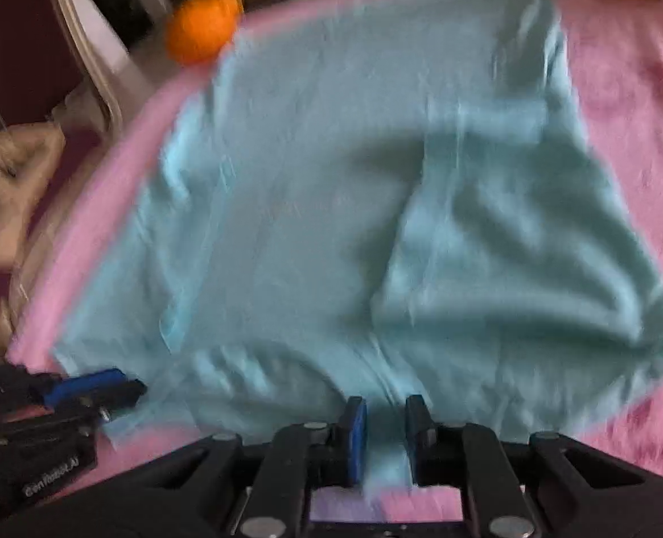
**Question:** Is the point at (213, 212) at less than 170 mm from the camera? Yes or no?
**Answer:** No.

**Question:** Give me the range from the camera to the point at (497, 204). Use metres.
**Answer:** Close to 0.20 m.

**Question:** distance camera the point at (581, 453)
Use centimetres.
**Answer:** 7 cm, roughly.

